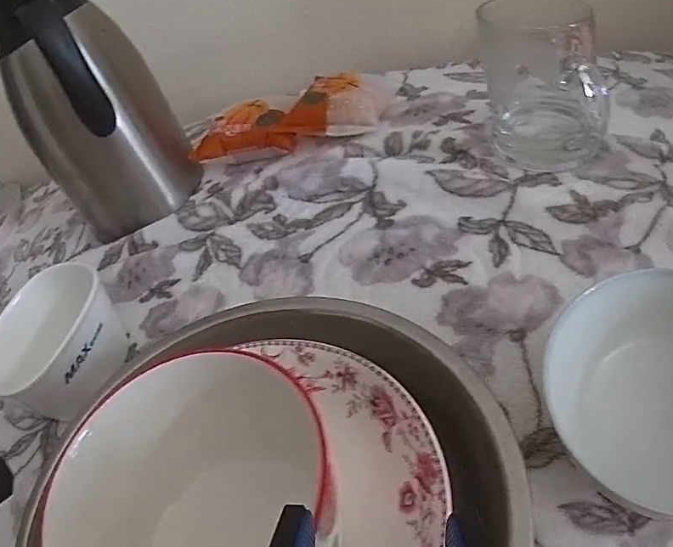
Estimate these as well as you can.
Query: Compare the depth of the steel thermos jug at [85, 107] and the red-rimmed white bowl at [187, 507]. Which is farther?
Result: The steel thermos jug.
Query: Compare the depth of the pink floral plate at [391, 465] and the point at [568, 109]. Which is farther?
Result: The point at [568, 109].
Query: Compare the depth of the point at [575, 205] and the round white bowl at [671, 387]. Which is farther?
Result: The point at [575, 205].
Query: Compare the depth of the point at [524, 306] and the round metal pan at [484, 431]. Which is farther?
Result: The point at [524, 306].
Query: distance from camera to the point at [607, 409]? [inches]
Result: 7.8 in.
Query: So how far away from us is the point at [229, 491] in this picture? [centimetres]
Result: 20.2 cm.
